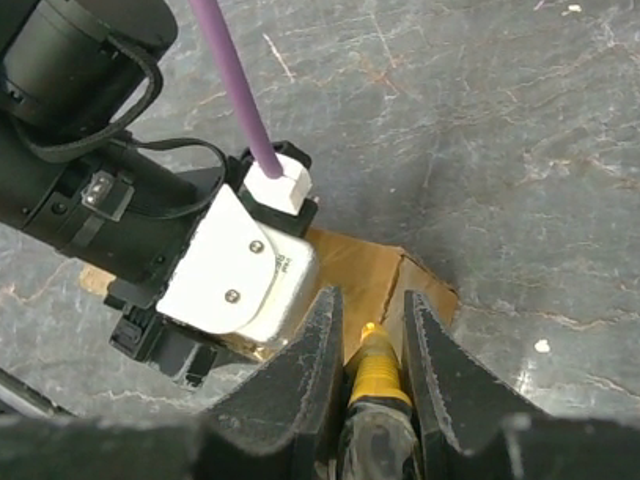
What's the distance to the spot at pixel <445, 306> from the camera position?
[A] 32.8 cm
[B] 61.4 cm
A
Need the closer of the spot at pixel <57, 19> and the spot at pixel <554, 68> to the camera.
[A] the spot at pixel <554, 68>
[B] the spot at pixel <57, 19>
B
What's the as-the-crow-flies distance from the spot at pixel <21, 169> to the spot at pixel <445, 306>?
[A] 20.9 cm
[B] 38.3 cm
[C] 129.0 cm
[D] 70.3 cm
A
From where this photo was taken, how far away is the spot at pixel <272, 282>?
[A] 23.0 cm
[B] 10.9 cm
A
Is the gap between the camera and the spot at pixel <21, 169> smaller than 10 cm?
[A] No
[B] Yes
A
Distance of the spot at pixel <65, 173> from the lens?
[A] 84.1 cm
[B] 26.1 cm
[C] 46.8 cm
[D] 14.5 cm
B
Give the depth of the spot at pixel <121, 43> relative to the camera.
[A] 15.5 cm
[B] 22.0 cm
B
